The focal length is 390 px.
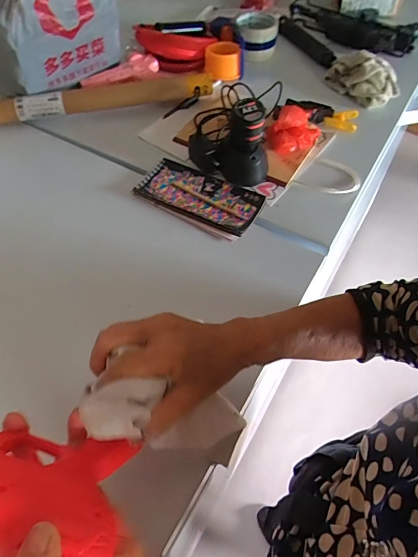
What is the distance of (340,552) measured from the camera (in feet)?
1.032

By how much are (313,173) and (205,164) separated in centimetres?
16.9

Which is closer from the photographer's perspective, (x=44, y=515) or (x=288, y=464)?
(x=44, y=515)

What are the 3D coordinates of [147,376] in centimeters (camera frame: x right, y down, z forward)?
(-4.5, 7.2, 28.9)

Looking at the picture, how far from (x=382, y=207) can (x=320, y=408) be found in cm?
87.1

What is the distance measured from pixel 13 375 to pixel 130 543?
0.862 ft

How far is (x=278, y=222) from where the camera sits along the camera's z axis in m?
0.571

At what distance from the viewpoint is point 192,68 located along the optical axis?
76.2 centimetres

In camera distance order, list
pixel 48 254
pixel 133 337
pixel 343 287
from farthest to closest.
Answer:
pixel 343 287 → pixel 48 254 → pixel 133 337

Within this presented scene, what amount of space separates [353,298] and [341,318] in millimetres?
35

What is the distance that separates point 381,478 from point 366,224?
4.671ft

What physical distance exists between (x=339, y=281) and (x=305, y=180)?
3.787ft

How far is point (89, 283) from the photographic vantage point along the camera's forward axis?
0.519 metres

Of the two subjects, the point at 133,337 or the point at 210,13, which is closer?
the point at 133,337

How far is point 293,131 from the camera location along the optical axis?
61.3 centimetres

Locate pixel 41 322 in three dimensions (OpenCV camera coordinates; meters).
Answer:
(-0.210, 0.055, 0.493)

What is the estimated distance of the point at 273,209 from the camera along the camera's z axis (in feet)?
1.891

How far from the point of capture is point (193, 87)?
688 mm

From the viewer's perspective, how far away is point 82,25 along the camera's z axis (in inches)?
25.29

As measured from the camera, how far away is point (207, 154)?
58.9cm

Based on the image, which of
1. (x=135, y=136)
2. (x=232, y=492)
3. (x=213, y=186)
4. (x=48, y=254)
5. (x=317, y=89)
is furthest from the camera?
(x=232, y=492)

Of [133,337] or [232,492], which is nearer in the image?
[133,337]

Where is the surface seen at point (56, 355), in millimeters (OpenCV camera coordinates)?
(-183, 92, 474)
